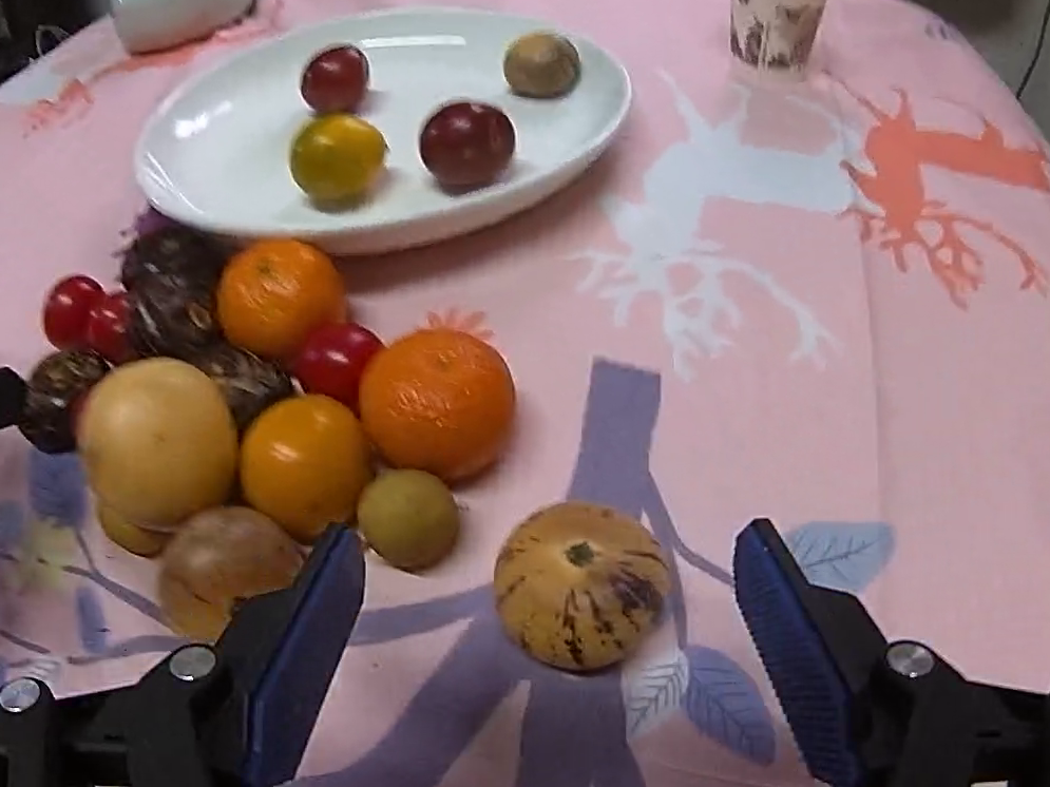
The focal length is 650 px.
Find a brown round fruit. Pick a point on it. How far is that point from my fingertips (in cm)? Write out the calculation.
Where the fingertips would meet: at (558, 544), depth ~ 12.9 cm
Brown round fruit: at (464, 140), depth ~ 25.5 cm
Ahead = object depth - fingertip depth = 25.5 - 12.9 = 12.6 cm
Right of the fingertips ~ -3.8 cm
Down from the fingertips ~ -12.9 cm
Straight-line distance = sqrt(ahead**2 + right**2 + down**2) = sqrt(12.6**2 + (-3.8)**2 + (-12.9)**2) = 18.4 cm
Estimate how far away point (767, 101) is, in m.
0.354
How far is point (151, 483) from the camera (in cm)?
13.8
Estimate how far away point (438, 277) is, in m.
0.250
